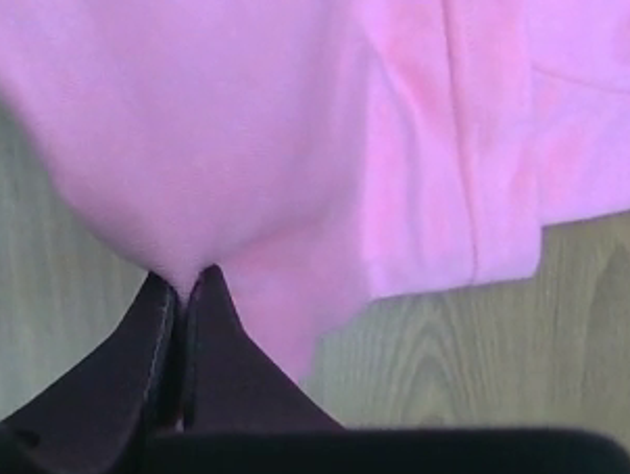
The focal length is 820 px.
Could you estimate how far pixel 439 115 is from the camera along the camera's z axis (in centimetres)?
24.9

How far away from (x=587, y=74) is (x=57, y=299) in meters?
0.18

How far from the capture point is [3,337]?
262 mm

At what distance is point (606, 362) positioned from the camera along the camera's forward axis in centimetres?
30.2

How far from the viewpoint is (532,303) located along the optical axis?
0.29 m

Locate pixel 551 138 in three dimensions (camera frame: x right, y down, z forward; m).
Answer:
(0.074, -0.031, 0.266)

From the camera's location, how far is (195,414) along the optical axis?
0.274 feet

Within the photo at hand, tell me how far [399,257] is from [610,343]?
95 mm

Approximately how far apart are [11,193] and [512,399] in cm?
18.5

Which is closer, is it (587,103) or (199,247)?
(199,247)

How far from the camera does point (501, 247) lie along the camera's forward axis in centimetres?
26.6

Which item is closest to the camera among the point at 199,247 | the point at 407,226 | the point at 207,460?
the point at 207,460

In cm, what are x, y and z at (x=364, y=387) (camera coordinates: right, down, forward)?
(1.6, 5.1, 28.8)

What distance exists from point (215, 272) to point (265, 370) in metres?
0.05

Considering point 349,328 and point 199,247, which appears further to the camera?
point 349,328

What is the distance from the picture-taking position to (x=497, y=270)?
270 millimetres

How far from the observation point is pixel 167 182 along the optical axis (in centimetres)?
16.5

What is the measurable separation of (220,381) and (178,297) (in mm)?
38

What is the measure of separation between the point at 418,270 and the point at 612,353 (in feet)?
0.29

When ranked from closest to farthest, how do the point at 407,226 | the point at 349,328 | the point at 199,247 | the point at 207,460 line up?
the point at 207,460, the point at 199,247, the point at 407,226, the point at 349,328

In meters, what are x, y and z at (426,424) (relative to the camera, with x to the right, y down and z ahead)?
(0.038, 0.065, 0.296)

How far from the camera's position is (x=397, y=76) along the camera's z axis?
9.49 inches
